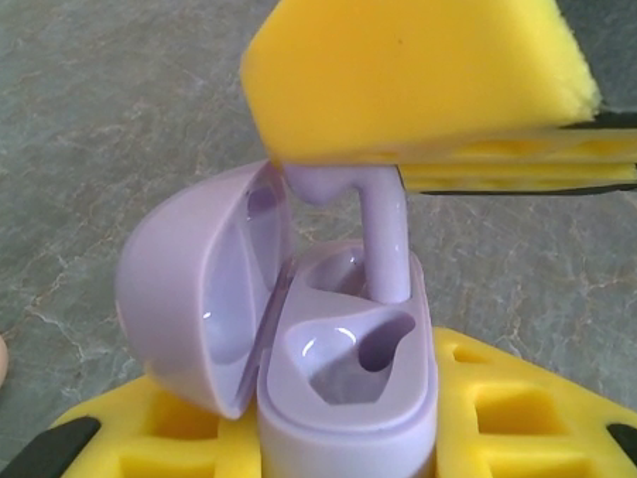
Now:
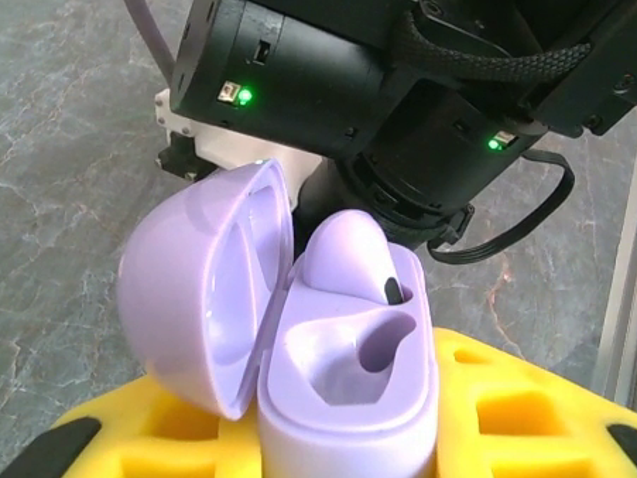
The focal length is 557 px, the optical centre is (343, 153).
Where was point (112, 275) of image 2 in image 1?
hidden
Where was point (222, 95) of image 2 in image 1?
moved
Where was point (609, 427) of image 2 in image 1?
on the gripper
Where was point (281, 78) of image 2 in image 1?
moved
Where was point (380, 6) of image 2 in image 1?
moved
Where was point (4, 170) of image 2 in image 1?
[51, 301]
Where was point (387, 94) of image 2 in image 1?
moved
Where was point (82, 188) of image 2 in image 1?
hidden
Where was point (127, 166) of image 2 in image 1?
hidden
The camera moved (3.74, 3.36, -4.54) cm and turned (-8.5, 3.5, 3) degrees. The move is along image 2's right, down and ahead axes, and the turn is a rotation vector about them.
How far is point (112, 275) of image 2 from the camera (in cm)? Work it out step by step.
In image 1: hidden, so can't triangulate
Estimated depth ~ 31.5 cm
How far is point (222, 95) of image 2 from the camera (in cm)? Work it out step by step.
In image 1: it moved, so can't triangulate
Estimated depth ~ 15.8 cm
